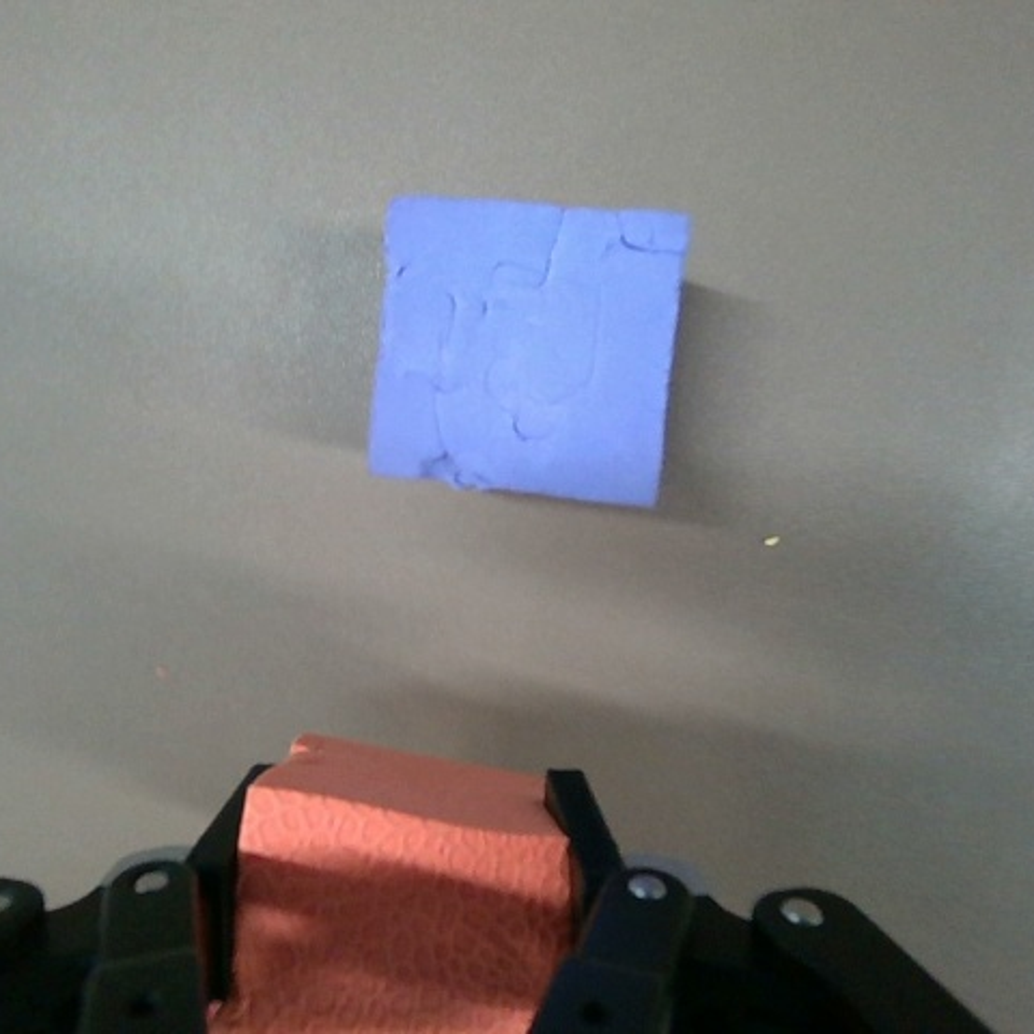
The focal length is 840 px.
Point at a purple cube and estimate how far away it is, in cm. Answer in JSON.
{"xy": [526, 347], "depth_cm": 17.3}
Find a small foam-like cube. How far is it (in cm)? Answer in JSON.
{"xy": [395, 886], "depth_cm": 12.8}
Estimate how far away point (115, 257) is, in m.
0.239
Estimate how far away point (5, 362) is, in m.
0.247
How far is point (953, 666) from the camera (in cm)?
22.6
